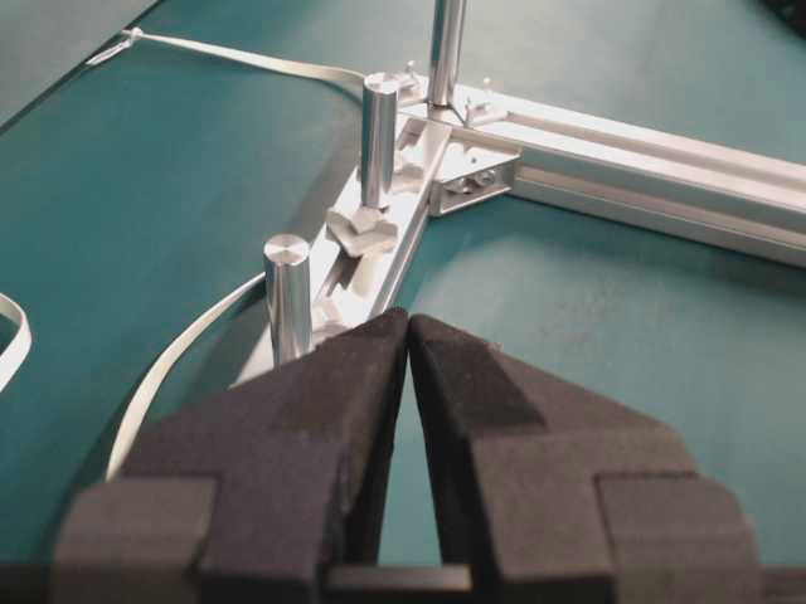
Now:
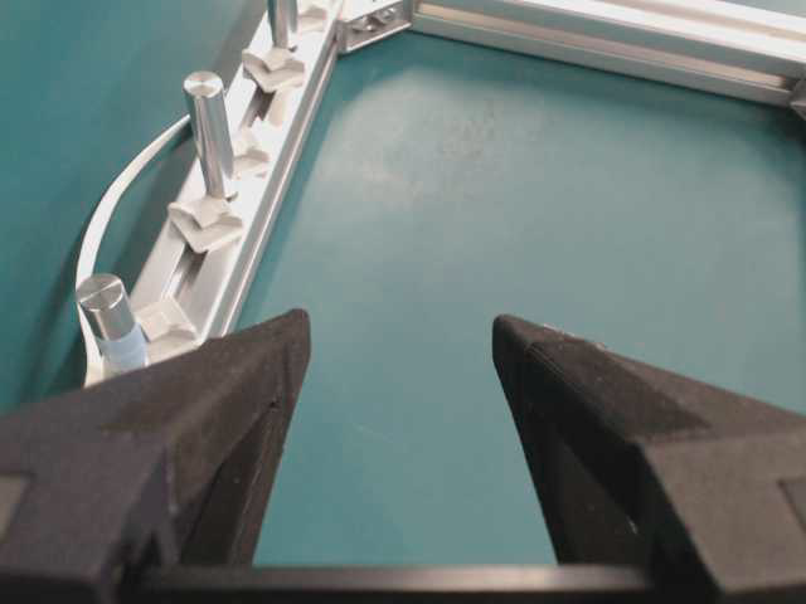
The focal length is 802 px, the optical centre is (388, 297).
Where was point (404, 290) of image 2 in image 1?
hidden
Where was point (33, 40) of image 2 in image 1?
[98, 185]
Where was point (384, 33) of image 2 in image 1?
[481, 196]
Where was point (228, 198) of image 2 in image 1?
hidden
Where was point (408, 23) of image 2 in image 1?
[508, 187]
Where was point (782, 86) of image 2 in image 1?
out of view
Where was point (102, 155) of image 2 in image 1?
[158, 315]
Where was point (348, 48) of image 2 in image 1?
[441, 211]
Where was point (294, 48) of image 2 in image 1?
[385, 209]
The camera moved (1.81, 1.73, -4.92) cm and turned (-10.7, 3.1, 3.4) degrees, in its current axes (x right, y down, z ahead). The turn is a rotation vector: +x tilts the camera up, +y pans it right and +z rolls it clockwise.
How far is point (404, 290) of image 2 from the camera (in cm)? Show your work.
In image 1: hidden, so can't triangulate
Depth by eye ≈ 30.7 cm
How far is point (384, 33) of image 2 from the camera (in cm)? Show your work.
In image 1: (481, 196)
Lens distortion: small
Corrected for the turn = (481, 196) rotated by (10.7, -3.1, -3.4) degrees = (429, 35)
Shift in x = 429 - 384 = 45 px
Pixels from centre = 429 - 388 = 41 px
Depth = (focal length × move right - pixels from centre × move ahead) / shift = (802 × 1.81 - 41 × (-4.92)) / 45 = (1451.62 - (-201.72)) / 45 = 1653.34 / 45 = 36.7 cm
